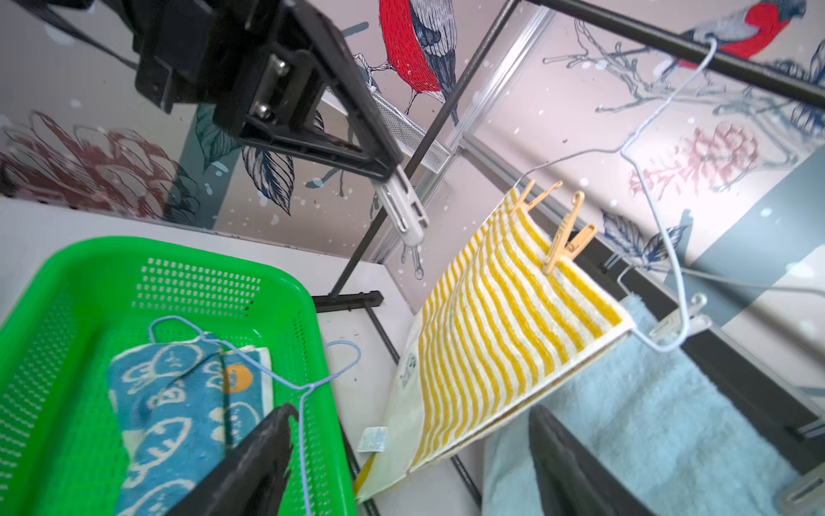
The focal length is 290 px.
Hit the light-blue towel at pixel (643, 407) from its left side, as seen in the image: would it move toward the picture's middle?
[A] no
[B] yes

A

Say someone nudges the pale clothespin at pixel (565, 228) straight toward the middle of the picture. Would it slide left or right?
[A] right
[B] left

B

